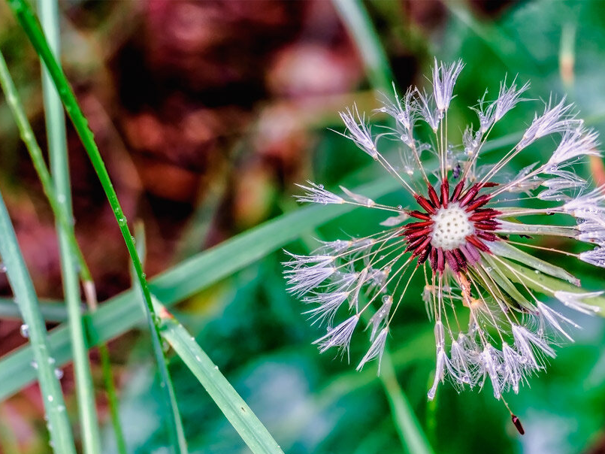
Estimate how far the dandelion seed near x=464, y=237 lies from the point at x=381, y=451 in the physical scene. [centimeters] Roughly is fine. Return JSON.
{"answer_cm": 5}
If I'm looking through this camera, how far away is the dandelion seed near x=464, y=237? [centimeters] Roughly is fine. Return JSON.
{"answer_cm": 10}
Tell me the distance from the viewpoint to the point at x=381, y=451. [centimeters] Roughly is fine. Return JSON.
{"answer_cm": 15}
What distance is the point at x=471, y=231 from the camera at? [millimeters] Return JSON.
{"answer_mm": 102}
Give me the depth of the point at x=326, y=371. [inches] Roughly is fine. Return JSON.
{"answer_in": 6}
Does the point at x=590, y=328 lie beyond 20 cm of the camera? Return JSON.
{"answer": false}
